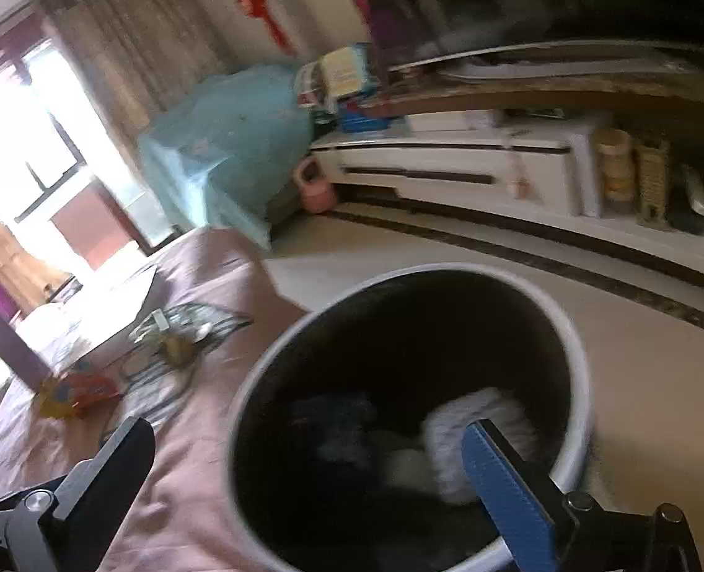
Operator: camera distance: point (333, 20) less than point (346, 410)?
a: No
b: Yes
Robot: a
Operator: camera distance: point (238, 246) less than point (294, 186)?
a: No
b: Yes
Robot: b
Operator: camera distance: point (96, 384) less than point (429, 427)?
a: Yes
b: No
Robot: b
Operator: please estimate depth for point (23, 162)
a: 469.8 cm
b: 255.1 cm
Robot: b
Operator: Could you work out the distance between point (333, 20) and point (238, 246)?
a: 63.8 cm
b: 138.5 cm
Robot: b
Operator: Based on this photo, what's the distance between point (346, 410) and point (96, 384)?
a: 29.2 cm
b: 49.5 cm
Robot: a
